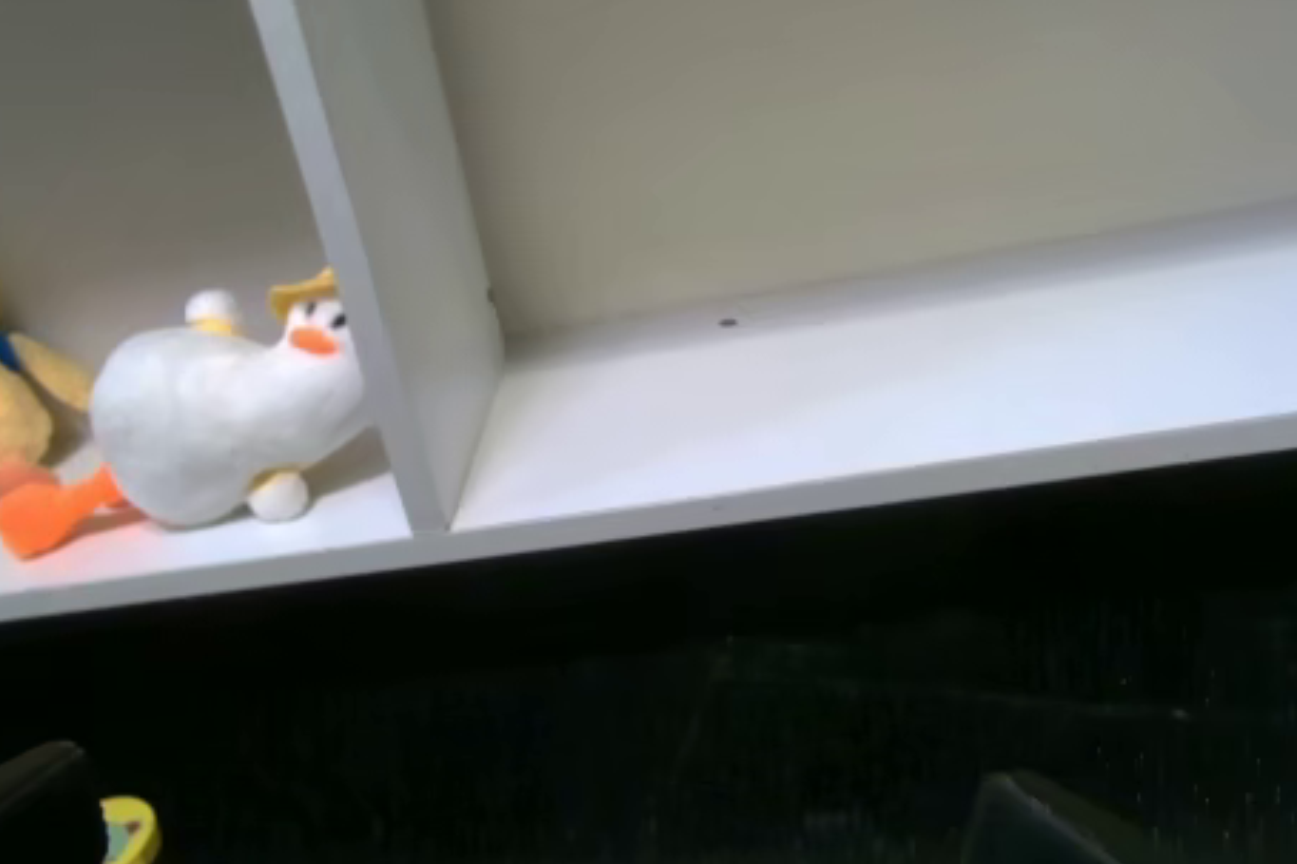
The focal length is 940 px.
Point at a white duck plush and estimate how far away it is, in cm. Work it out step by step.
Position in the image: (223, 412)
Opposite edges: (158, 331), (190, 525)
Size in pixels = √((190 − 158)² + (525 − 331)²) = 197 px
Physical size ≈ 7.4 cm
Distance from the camera = focal length × physical size / size in pixels = 940 × 7.4 / 197 = 35.3 cm
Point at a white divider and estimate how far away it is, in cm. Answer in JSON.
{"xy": [337, 7], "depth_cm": 28.2}
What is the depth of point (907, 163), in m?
0.439
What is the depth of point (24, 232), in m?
0.445
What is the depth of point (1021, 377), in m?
0.333
